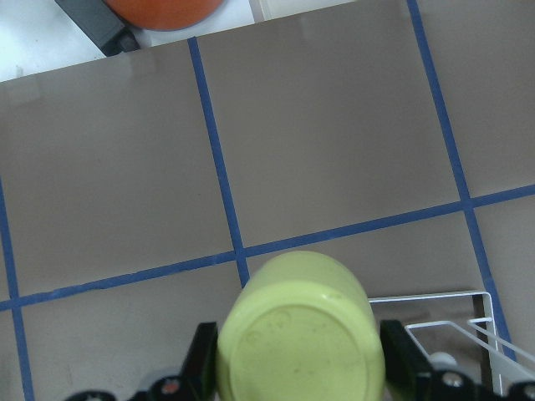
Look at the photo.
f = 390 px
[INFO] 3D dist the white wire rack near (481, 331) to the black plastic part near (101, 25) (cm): 53.3
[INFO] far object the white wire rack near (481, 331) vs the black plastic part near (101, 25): black plastic part
